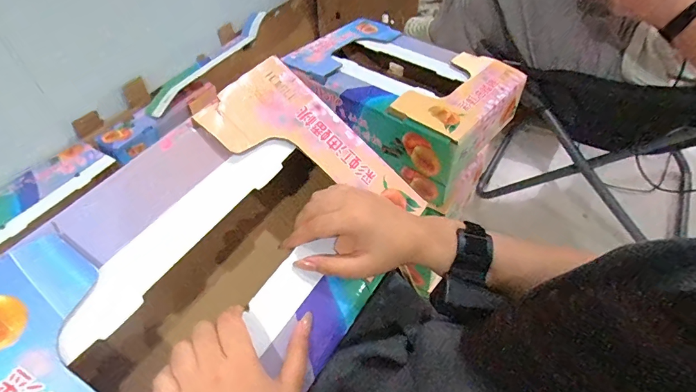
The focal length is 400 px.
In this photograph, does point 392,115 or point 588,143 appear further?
point 588,143

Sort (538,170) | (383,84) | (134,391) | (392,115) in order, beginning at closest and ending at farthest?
(134,391), (392,115), (383,84), (538,170)

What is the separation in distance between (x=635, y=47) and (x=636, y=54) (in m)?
0.037

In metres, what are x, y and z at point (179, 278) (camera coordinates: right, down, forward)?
(-0.173, 0.085, 0.414)

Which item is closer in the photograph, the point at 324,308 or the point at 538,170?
the point at 324,308

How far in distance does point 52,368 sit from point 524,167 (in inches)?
59.55

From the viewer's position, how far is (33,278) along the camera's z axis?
293mm

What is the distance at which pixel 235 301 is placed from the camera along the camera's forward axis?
436 mm

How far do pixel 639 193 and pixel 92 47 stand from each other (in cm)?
215.5

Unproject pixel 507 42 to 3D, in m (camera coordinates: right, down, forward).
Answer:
(0.413, -0.398, 1.014)

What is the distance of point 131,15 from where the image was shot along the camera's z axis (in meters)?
1.691

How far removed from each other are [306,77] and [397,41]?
0.740 feet

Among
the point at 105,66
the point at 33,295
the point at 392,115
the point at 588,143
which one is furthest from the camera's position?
the point at 105,66

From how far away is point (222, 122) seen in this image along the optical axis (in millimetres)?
391

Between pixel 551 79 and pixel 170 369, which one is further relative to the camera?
pixel 551 79

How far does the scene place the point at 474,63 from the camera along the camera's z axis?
722mm

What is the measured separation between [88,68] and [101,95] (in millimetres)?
116

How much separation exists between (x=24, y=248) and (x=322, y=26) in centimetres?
181.9

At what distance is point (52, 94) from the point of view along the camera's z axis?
1.635 meters

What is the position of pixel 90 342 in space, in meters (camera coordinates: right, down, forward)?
(-0.192, 0.109, 0.301)

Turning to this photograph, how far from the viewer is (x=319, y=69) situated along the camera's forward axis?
2.343ft

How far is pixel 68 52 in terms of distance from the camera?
164.0cm

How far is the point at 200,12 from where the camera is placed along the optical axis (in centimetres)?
174.6
